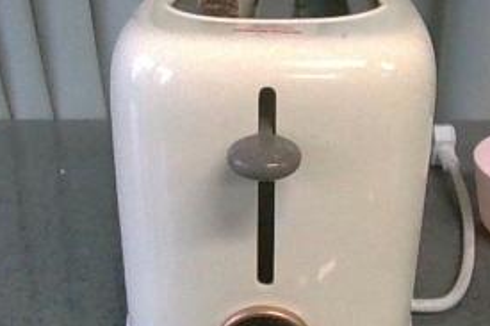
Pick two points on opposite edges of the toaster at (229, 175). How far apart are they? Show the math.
Actual size ≈ 11.9 cm
Opposite edges: (116, 175), (426, 175)
Size in the image = 426 - 116 = 310 px
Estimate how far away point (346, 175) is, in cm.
25.6
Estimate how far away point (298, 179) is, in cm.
25.5
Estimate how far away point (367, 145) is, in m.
0.25
